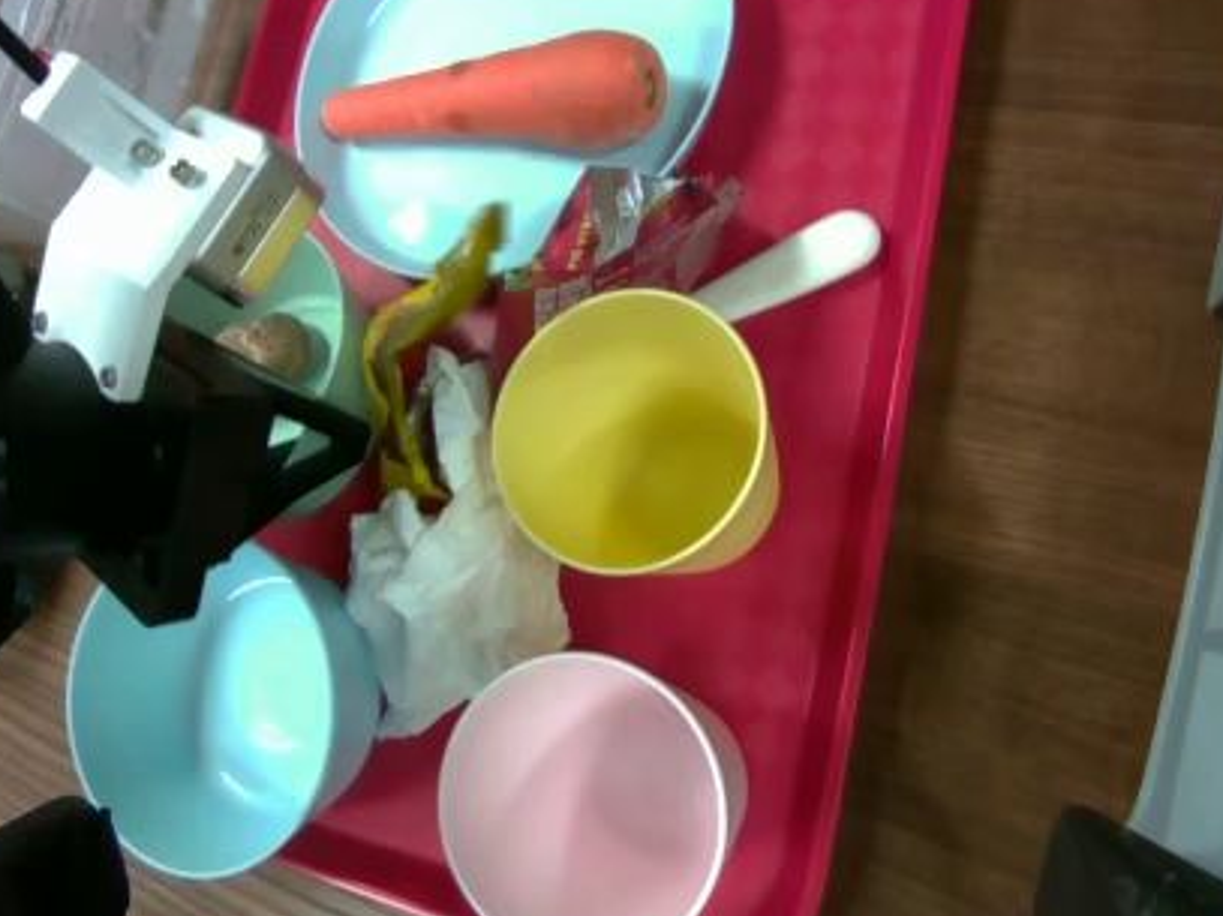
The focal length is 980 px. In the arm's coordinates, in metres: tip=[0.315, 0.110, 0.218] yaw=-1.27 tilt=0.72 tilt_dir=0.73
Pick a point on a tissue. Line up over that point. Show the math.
Tissue: pixel (455, 605)
Where the gripper would land: (814, 754)
Error right in the picture ≈ -0.104 m
Error up in the picture ≈ 0.045 m
Picture right, in the arm's axes = (cos(yaw), sin(yaw)) = (cos(-1.27), sin(-1.27)) = (0.296, -0.955)
Picture up, in the arm's axes = (-sin(yaw), cos(yaw)) = (0.955, 0.296)
Move = error right × picture right + error up × picture up = -0.104 × (0.296, -0.955) + 0.045 × (0.955, 0.296) = (0.012, 0.113) m
Target = tip + move = (0.315, 0.110) + (0.012, 0.113) = (0.327, 0.223) m
Distance to move = √(0.012² + 0.113²) = 0.114 m
Lined up before the move (within 0.02 m)? 0.114 ≥ 0.02, so no
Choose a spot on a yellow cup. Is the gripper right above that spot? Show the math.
Yellow cup: pixel (635, 467)
Where the gripper would land: (814, 754)
Error right in the picture ≈ -0.053 m
Error up in the picture ≈ 0.092 m
Picture right, in the arm's axes = (cos(yaw), sin(yaw)) = (cos(-1.27), sin(-1.27)) = (0.296, -0.955)
Picture up, in the arm's axes = (-sin(yaw), cos(yaw)) = (0.955, 0.296)
Move = error right × picture right + error up × picture up = -0.053 × (0.296, -0.955) + 0.092 × (0.955, 0.296) = (0.072, 0.078) m
Target = tip + move = (0.315, 0.110) + (0.072, 0.078) = (0.387, 0.188) m
Distance to move = √(0.072² + 0.078²) = 0.106 m
Lined up (within 0.02 m)? 0.106 ≥ 0.02, so no
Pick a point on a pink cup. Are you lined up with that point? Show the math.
Pink cup: pixel (596, 770)
Where the gripper would land: (814, 754)
Error right in the picture ≈ -0.068 m
Error up in the picture ≈ -0.006 m
Picture right, in the arm's axes = (cos(yaw), sin(yaw)) = (cos(-1.27), sin(-1.27)) = (0.296, -0.955)
Picture up, in the arm's axes = (-sin(yaw), cos(yaw)) = (0.955, 0.296)
Move = error right × picture right + error up × picture up = -0.068 × (0.296, -0.955) + (-0.006) × (0.955, 0.296) = (-0.026, 0.063) m
Target = tip + move = (0.315, 0.110) + (-0.026, 0.063) = (0.289, 0.173) m
Distance to move = √((-0.026)² + 0.063²) = 0.068 m
Lined up (within 0.02 m)? 0.068 ≥ 0.02, so no
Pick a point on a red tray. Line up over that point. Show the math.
Red tray: pixel (830, 121)
Where the gripper would land: (814, 754)
Error right in the picture ≈ 0.014 m
Error up in the picture ≈ 0.214 m
Picture right, in the arm's axes = (cos(yaw), sin(yaw)) = (cos(-1.27), sin(-1.27)) = (0.296, -0.955)
Picture up, in the arm's axes = (-sin(yaw), cos(yaw)) = (0.955, 0.296)
Move = error right × picture right + error up × picture up = 0.014 × (0.296, -0.955) + 0.214 × (0.955, 0.296) = (0.209, 0.050) m
Target = tip + move = (0.315, 0.110) + (0.209, 0.050) = (0.524, 0.160) m
Distance to move = √(0.209² + 0.050²) = 0.215 m
Lined up before the move (within 0.02 m)? 0.215 ≥ 0.02, so no
